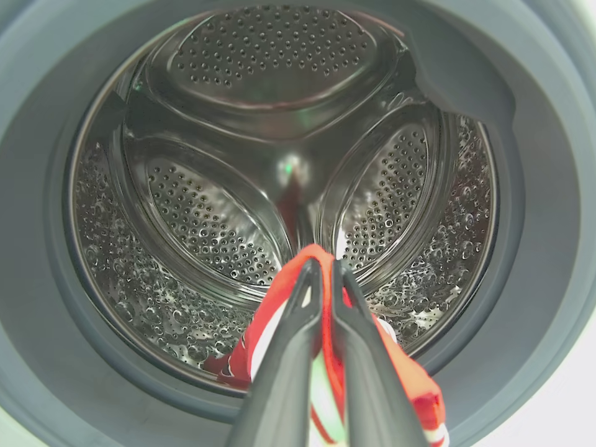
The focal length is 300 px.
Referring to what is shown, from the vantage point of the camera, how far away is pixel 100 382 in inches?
7.65

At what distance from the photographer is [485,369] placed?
0.167 meters

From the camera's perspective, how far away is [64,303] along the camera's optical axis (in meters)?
0.205

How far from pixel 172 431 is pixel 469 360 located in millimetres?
199

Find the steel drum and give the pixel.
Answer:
(282, 155)

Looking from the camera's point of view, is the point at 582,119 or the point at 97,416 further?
the point at 97,416

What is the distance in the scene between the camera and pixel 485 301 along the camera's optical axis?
0.176 metres

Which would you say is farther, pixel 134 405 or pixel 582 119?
pixel 134 405

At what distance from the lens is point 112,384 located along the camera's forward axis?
0.199 meters

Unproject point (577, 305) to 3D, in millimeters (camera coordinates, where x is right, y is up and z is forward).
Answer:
(159, -46, 148)

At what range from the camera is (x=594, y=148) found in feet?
0.369

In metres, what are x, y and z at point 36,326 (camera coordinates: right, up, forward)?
(-0.145, -0.058, 0.175)

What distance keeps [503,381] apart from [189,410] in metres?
0.213

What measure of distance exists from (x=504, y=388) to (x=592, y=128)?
0.151 metres

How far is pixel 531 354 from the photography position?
6.05 inches

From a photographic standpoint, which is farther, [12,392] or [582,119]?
[12,392]

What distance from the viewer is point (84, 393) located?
0.180 m

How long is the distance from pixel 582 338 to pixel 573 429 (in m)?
0.079
